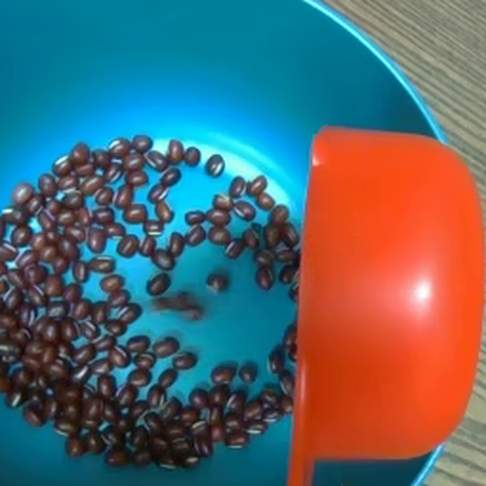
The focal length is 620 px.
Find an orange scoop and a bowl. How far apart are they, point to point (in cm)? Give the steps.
Orange scoop: at (393, 235), depth ≈ 8.8 cm
Bowl: at (23, 69), depth ≈ 17.0 cm
Gap in the image plane ≈ 10.8 cm
Depth gap = 17.0 - 8.8 = 8.2 cm
Distance = sqrt(gap in the image plane^2 + depth gap^2) = sqrt(10.8^2 + 8.2^2) = 13.6 cm
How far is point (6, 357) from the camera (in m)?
0.193
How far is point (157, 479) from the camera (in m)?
0.202
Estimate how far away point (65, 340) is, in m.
0.200
